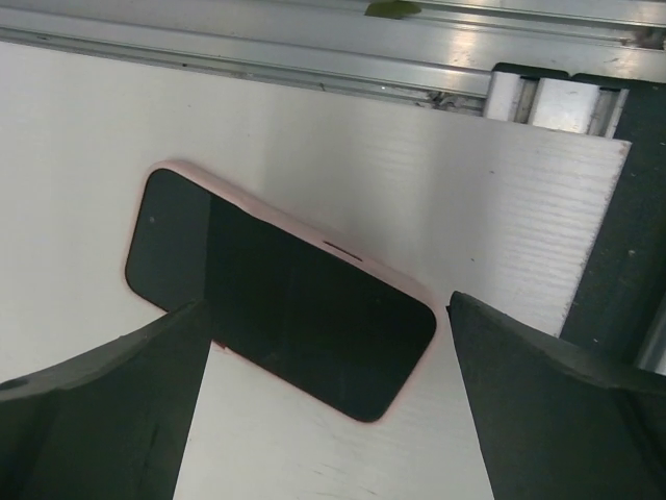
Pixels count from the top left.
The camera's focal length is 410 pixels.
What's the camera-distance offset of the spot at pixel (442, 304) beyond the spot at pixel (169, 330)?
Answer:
It's 6.2 cm deeper.
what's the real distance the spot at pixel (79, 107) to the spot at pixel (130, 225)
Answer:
Around 6.0 cm.
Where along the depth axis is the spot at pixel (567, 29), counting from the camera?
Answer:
14.5 cm from the camera.
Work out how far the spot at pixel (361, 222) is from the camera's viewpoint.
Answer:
Maybe 17.2 cm.
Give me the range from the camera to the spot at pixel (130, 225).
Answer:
Roughly 20.4 cm from the viewpoint.
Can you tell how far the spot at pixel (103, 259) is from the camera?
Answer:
The depth is 21.5 cm.
